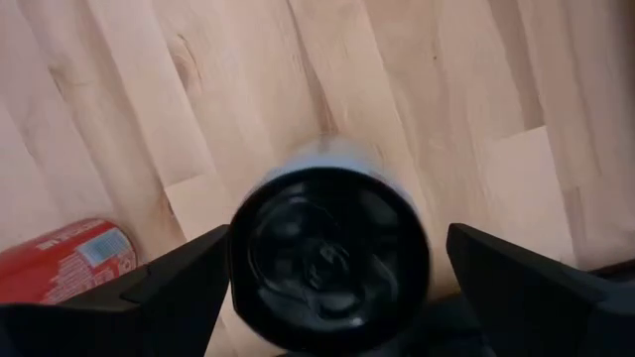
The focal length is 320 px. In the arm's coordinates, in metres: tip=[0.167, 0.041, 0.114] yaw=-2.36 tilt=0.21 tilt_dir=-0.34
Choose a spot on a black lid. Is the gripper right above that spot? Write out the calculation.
Black lid: at (329, 248)
Going straight down, the gripper lands at: (346, 233)
Error right in the image ≈ -0.005 m
Error up in the image ≈ 0.004 m
Image right, in the arm's axes = (cos(yaw), sin(yaw)) = (cos(-2.36), sin(-2.36)) = (-0.710, -0.704)
Image up, in the arm's axes = (-sin(yaw), cos(yaw)) = (0.704, -0.710)
Move = error right × image right + error up × image up = -0.005 × (-0.710, -0.704) + 0.004 × (0.704, -0.710) = (0.006, 0.001) m
Goal = tip + move = (0.167, 0.041) + (0.006, 0.001) = (0.173, 0.042) m
Length of the move = √(0.006² + 0.001²) = 0.006 m
Lined up (within 0.02 m)? 0.006 < 0.02, so yes
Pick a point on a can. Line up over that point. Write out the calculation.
Can: at (80, 256)
Going straight down, the gripper lands at: (346, 233)
Error right in the image ≈ -0.170 m
Error up in the image ≈ -0.049 m
Image right, in the arm's axes = (cos(yaw), sin(yaw)) = (cos(-2.36), sin(-2.36)) = (-0.710, -0.704)
Image up, in the arm's axes = (-sin(yaw), cos(yaw)) = (0.704, -0.710)
Move = error right × image right + error up × image up = -0.170 × (-0.710, -0.704) + (-0.049) × (0.704, -0.710) = (0.086, 0.154) m
Goal = tip + move = (0.167, 0.041) + (0.086, 0.154) = (0.253, 0.195) m
Length of the move = √(0.086² + 0.154²) = 0.176 m
Lined up before moving (within 0.02 m)? 0.176 ≥ 0.02, so no
